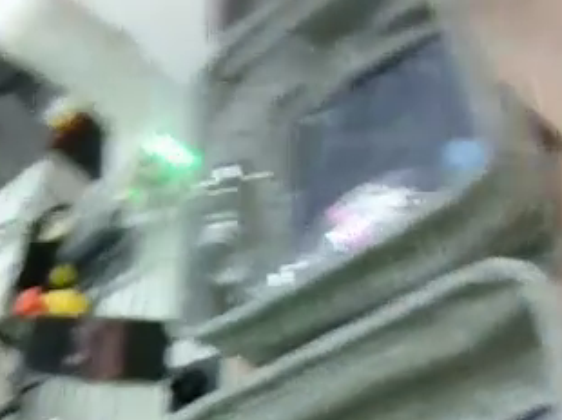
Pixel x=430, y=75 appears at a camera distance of 51 centimeters.
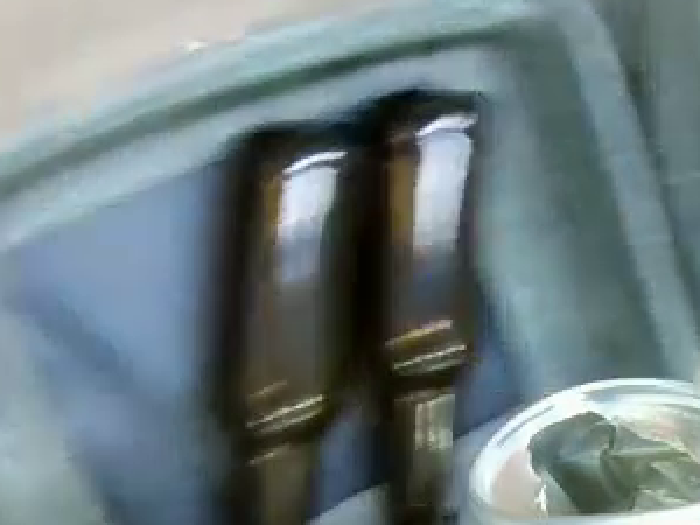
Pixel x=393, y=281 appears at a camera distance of 35 centimeters.
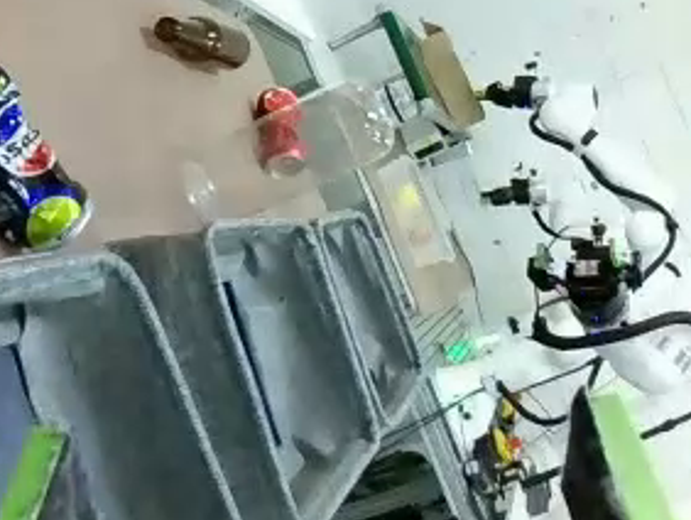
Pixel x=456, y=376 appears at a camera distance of 235 centimeters.
